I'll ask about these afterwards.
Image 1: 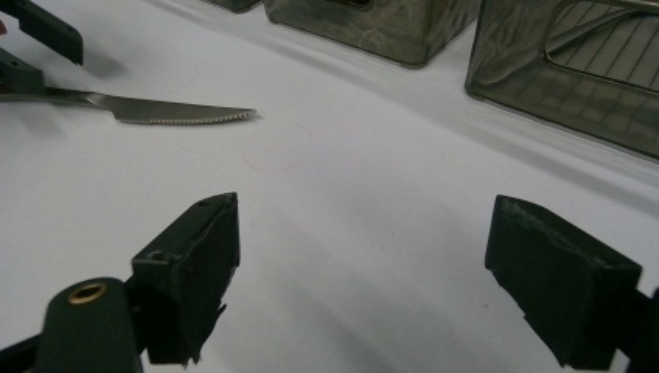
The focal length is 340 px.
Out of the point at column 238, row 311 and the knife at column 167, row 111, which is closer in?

the point at column 238, row 311

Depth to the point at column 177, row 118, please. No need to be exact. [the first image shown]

about 21 cm

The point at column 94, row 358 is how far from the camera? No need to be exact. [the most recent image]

about 5 cm

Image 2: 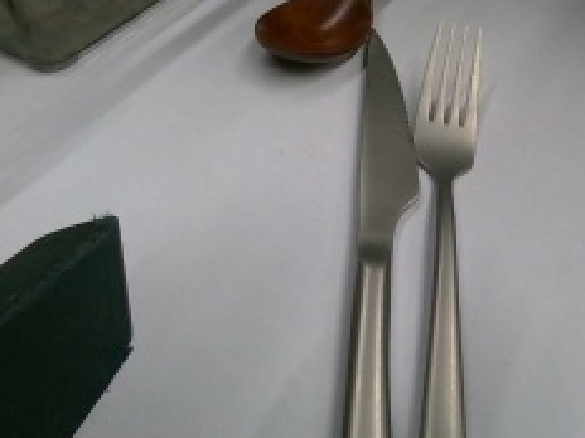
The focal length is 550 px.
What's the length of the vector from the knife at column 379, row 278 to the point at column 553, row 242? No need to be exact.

about 6 cm

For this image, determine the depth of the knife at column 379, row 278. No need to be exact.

about 16 cm

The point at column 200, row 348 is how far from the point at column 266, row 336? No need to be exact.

about 2 cm

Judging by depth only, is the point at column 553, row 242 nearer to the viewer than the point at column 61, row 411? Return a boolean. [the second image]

false

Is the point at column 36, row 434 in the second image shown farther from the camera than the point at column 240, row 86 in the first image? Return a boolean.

false

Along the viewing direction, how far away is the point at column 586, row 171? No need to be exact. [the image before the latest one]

about 15 cm

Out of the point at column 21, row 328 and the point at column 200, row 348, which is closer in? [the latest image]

the point at column 21, row 328

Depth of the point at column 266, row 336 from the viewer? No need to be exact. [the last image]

about 15 cm

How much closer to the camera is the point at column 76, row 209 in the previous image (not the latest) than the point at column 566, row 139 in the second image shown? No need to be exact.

3 cm

